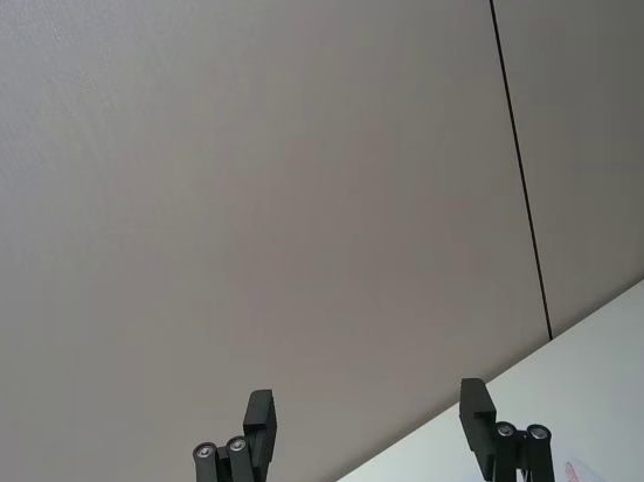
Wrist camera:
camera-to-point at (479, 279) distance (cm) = 44.7
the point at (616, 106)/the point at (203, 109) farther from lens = point at (616, 106)
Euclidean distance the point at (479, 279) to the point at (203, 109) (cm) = 29.7
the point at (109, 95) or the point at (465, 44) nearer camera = point at (109, 95)
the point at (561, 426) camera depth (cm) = 38.3
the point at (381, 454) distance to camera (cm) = 41.7
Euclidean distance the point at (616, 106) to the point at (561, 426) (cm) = 34.8
